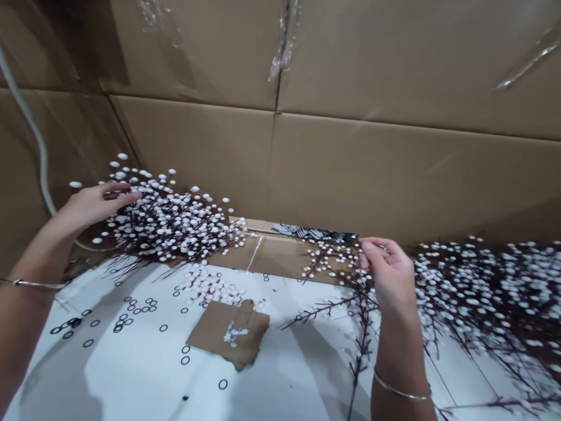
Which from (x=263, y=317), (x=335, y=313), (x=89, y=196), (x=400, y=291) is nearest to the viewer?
(x=400, y=291)

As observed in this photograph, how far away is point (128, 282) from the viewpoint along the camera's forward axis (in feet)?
1.38

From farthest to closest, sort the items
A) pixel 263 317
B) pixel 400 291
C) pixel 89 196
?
pixel 263 317
pixel 89 196
pixel 400 291

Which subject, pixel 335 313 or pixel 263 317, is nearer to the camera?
pixel 263 317

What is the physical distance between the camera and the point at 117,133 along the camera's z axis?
41.0 cm

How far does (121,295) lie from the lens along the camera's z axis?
15.53 inches

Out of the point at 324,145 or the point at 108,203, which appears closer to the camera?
the point at 108,203

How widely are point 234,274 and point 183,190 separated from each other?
13.26 inches

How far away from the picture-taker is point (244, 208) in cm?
54.0

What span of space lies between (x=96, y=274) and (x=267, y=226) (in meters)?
0.48

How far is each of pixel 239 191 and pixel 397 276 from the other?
412 millimetres

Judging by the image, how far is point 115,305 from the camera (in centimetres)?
37.3

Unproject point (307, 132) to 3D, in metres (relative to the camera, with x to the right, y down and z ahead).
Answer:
(0.053, -0.206, 0.372)

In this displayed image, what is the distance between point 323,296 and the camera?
0.43m

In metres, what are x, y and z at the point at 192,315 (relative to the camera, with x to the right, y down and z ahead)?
(-0.183, 0.290, 0.370)

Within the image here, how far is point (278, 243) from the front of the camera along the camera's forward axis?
585mm

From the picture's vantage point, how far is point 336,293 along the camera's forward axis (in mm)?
447

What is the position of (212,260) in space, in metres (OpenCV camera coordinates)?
(-0.187, 0.183, 0.496)

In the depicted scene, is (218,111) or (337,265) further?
(337,265)

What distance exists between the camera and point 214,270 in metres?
0.47

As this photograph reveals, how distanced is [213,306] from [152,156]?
0.49 m

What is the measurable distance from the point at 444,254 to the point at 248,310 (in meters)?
0.52

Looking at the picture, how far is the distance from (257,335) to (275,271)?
184 mm
